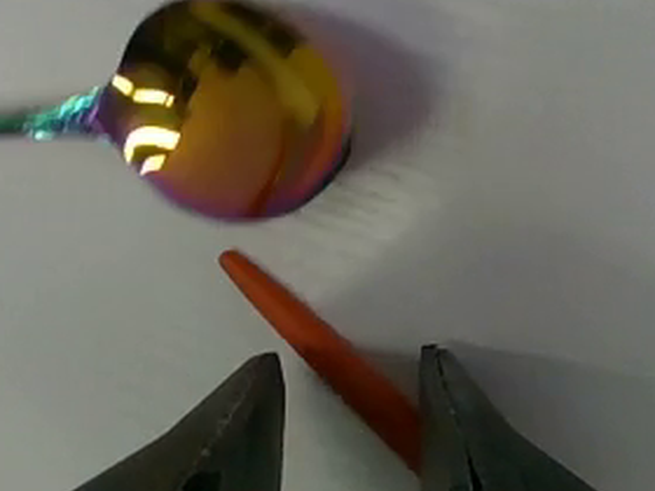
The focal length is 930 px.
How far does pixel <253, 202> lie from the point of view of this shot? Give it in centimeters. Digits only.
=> 13.2
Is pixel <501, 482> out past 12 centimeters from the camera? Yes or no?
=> No
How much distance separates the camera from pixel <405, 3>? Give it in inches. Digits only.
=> 5.3
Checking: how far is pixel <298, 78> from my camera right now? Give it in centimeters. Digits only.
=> 12.0
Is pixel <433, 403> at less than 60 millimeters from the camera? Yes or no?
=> No
